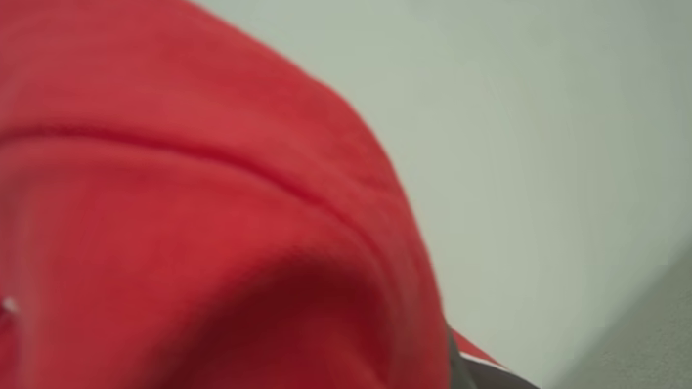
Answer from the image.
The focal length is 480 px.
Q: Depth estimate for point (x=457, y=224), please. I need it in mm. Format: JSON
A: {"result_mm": 457}
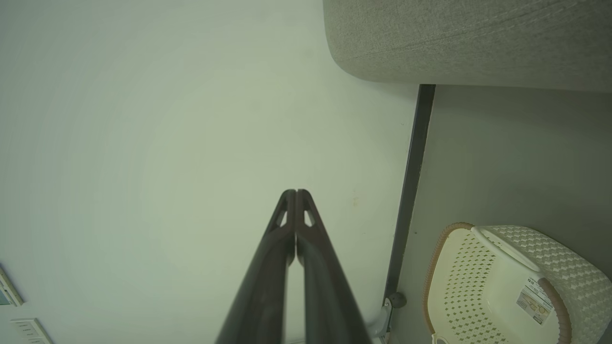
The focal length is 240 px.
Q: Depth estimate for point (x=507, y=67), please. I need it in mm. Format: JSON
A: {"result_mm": 171}
